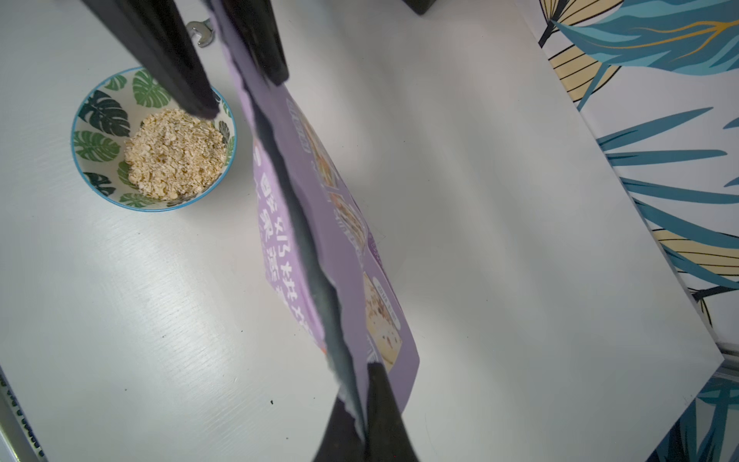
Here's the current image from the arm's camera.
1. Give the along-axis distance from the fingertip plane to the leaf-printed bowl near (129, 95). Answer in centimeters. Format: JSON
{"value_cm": 18.9}
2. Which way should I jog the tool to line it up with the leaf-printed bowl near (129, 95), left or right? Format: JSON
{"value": "left"}
